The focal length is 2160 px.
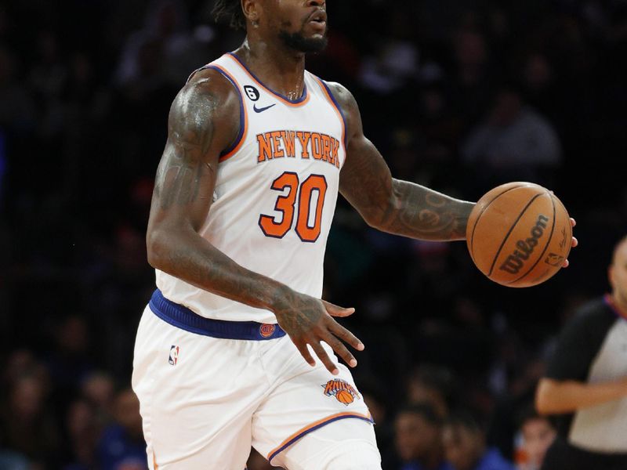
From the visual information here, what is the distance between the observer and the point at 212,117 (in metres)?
8.30

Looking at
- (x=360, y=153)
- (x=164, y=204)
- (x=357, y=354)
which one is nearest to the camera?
(x=164, y=204)

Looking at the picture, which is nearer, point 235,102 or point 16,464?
point 235,102

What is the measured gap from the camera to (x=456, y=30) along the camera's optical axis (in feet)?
79.3

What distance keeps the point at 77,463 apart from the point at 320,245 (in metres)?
10.1

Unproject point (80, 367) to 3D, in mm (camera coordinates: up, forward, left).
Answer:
(-1180, 19219, 2071)

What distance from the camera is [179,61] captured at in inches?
876

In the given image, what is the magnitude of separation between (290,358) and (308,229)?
1.79 ft

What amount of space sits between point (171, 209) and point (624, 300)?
14.3 ft

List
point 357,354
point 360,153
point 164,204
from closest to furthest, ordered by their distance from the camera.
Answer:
1. point 164,204
2. point 360,153
3. point 357,354

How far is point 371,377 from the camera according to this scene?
17406 millimetres

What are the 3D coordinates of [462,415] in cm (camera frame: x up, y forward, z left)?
(-125, 1499, -103)

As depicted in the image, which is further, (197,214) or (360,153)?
(360,153)

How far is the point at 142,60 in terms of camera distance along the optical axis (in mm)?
22672

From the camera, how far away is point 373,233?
2067 centimetres

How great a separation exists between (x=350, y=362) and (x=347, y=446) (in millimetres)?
596

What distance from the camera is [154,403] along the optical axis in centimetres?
870

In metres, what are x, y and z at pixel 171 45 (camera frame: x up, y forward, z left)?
(1.98, 22.61, 1.49)

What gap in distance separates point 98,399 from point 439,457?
4.49 metres

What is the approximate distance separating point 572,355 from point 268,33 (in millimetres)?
3481

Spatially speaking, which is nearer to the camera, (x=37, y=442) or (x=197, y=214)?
(x=197, y=214)

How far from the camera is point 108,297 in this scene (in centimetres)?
1958

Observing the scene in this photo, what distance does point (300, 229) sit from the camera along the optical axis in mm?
8703
